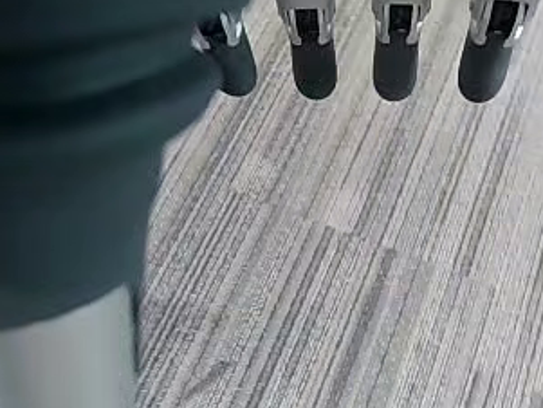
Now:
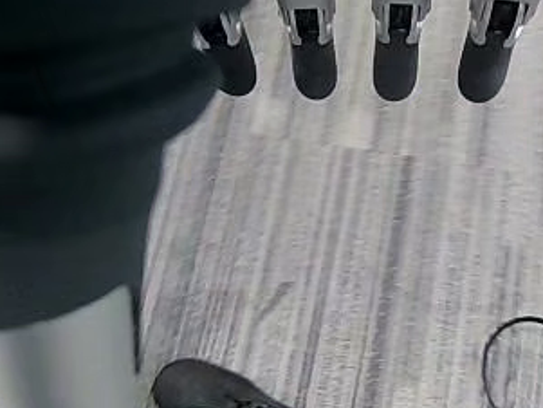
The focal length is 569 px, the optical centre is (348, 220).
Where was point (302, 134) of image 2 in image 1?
[284, 201]
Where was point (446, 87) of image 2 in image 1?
[444, 185]
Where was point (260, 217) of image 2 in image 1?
[215, 282]
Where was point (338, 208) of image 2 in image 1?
[302, 289]
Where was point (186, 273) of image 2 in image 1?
hidden
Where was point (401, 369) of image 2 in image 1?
out of view
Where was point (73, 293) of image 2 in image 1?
on the gripper
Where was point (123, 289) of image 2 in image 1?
on the gripper
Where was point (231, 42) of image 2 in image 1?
on the gripper
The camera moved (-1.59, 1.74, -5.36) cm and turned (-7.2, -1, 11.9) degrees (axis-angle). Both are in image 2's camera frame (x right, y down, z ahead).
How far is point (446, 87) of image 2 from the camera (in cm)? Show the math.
Match in image 1: (444, 185)
Lens distortion: small
Corrected for the turn = (444, 185) rotated by (7.2, 1, -11.9) degrees = (439, 92)
Disparity in x = 439 - 446 = -7 px, too small to triangulate
Depth ≈ 64.4 cm
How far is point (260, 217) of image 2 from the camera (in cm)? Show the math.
Match in image 1: (215, 282)
Lens distortion: small
Corrected for the turn = (215, 282) rotated by (7.2, 1, -11.9) degrees = (235, 235)
Disparity in x = 235 - 260 = -25 px
Pixels from centre = 235 - 348 = -113 px
Depth = (focal length * move right - pixels from centre * move ahead) / disparity = (569 * (-1.59) - (-113) * (-5.36)) / (-25) = (-904.71 - 605.68) / (-25) = -1510.39 / (-25) = 60.4 cm
